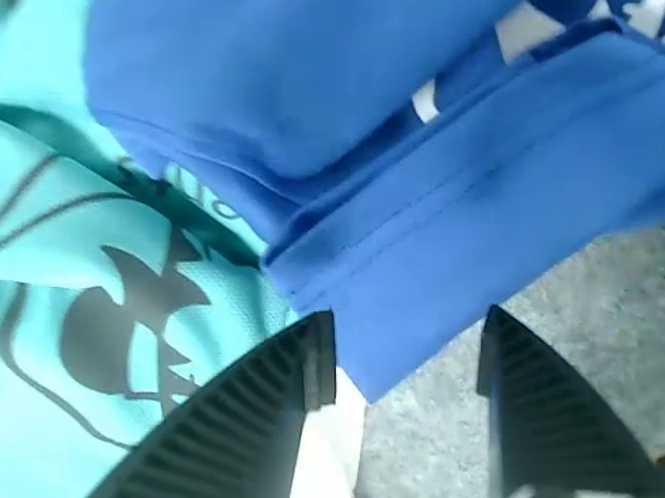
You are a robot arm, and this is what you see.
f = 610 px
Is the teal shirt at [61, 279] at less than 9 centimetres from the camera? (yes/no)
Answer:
No
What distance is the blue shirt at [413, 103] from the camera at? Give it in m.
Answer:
0.145 metres
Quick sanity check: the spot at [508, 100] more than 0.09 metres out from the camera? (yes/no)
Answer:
Yes
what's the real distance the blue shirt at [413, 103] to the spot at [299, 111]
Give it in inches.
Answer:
1.1 inches
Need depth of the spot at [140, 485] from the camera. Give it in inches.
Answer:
3.4 inches
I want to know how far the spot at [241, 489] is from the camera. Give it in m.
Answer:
0.088 metres
